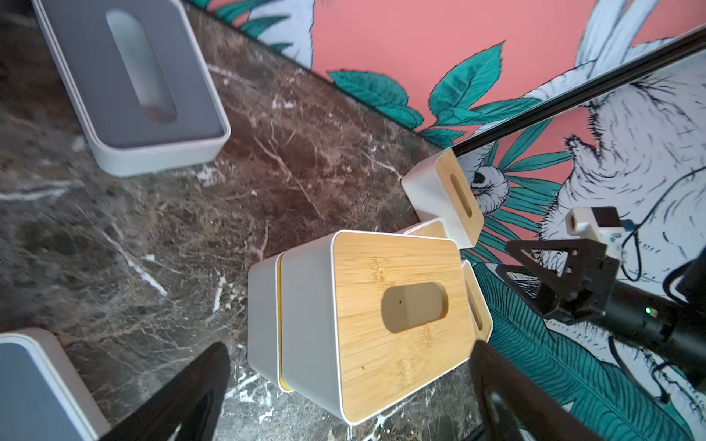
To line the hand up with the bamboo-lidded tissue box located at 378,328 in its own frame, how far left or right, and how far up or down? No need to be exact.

Right: 3cm, then down: 8cm.

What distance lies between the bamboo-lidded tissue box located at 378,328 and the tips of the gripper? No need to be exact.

12cm.

